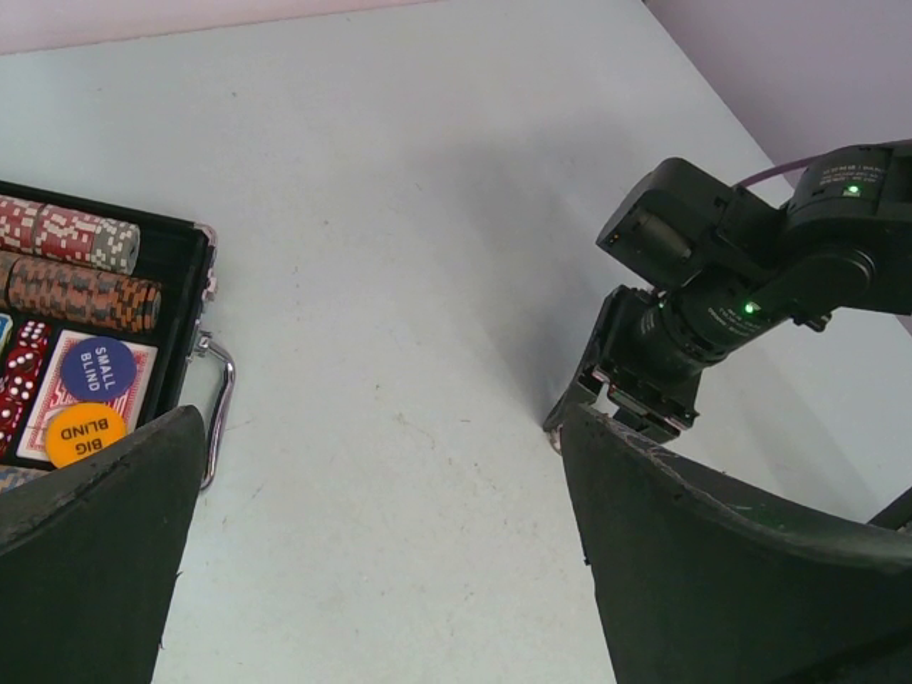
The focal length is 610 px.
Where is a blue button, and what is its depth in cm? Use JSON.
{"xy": [97, 366], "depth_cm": 41.5}
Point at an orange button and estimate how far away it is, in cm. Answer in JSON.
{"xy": [84, 425], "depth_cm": 39.7}
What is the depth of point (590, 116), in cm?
70.3
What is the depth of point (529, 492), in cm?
49.0
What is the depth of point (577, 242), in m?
0.617
